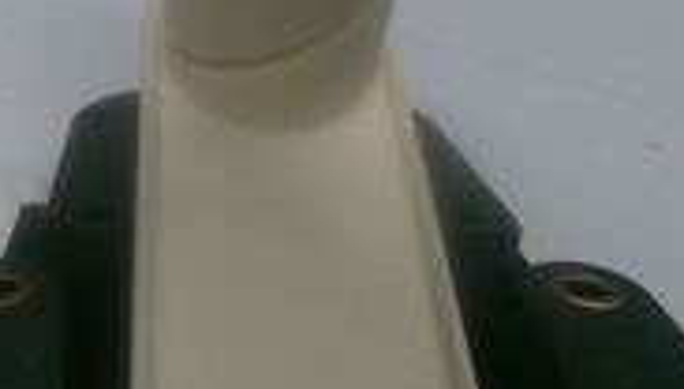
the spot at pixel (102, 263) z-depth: 3 in
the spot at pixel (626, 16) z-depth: 10 in
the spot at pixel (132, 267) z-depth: 3 in
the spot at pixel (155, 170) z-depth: 3 in
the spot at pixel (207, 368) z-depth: 3 in
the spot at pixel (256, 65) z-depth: 3 in
